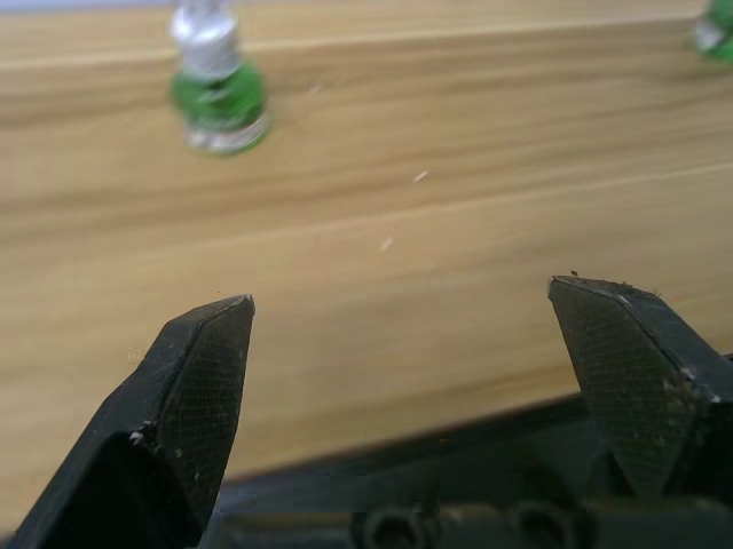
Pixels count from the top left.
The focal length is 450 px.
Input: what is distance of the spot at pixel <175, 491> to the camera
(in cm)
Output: 6.5 centimetres
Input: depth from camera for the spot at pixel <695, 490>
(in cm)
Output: 6.3 centimetres
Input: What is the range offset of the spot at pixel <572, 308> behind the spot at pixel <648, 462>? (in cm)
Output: 2.7 centimetres
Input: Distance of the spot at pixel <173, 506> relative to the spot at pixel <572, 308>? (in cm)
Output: 8.3 centimetres
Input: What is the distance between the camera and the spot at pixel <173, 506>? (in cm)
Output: 6.7 centimetres
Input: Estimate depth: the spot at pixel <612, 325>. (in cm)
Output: 8.0 centimetres
